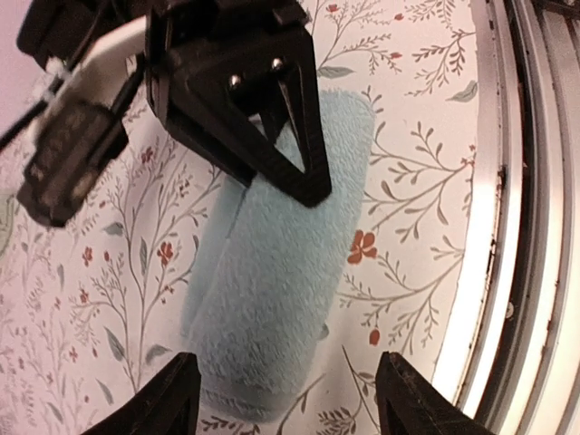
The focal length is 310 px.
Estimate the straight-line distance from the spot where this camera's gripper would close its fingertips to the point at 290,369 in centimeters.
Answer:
1.3

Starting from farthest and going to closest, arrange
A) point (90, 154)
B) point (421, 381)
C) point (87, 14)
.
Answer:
point (87, 14)
point (90, 154)
point (421, 381)

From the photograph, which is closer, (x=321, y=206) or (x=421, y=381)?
(x=421, y=381)

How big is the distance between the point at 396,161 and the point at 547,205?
3.79 inches

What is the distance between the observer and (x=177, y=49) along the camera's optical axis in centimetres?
10.0

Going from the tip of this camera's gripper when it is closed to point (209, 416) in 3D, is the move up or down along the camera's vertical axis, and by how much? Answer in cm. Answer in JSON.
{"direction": "down", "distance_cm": 7.7}

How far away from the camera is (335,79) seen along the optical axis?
0.645 ft

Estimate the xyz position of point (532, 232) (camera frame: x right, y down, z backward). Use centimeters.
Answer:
(14.4, 1.1, -14.2)

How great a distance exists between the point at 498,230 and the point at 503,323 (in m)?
0.05

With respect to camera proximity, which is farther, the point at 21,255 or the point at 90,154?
the point at 21,255

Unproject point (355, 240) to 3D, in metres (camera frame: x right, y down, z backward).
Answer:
(0.037, 0.015, -0.165)

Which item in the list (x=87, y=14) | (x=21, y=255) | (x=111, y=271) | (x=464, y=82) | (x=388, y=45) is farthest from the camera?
(x=21, y=255)

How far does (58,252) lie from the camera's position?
25.0 cm

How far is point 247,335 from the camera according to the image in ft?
0.34

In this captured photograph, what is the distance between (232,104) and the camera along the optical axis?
0.368 ft

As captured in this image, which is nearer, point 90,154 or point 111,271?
point 90,154

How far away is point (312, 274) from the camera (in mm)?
118

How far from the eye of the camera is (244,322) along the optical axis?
0.346 ft

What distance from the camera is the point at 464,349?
133 mm

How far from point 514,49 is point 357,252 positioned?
20.2 cm

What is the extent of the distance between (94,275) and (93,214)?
0.183ft

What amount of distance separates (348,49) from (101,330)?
289 millimetres

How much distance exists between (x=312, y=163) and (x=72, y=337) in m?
0.26

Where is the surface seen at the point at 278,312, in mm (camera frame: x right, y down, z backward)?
(-3, 36, -109)

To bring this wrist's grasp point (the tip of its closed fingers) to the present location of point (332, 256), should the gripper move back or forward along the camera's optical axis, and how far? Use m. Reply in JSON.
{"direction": "forward", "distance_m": 0.031}

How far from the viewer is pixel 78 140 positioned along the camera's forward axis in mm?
95

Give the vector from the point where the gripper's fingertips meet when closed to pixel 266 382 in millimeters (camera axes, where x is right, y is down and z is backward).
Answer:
(-8, 10, -7)
